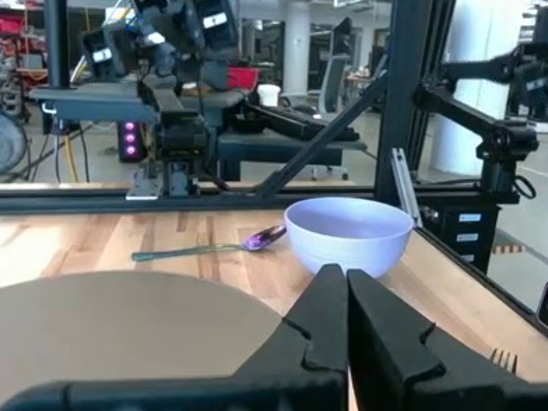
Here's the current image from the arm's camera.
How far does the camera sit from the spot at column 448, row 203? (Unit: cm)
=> I'd estimate 83.9 centimetres.
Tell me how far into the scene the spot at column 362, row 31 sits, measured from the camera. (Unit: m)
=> Approximately 3.510 metres.
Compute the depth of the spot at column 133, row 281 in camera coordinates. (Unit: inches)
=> Approximately 18.2 inches.
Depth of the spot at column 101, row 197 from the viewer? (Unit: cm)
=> The spot at column 101, row 197 sits about 68.8 centimetres away.
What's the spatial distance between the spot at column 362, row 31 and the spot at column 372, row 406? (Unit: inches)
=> 148.4 inches
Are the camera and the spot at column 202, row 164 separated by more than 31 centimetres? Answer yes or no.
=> yes
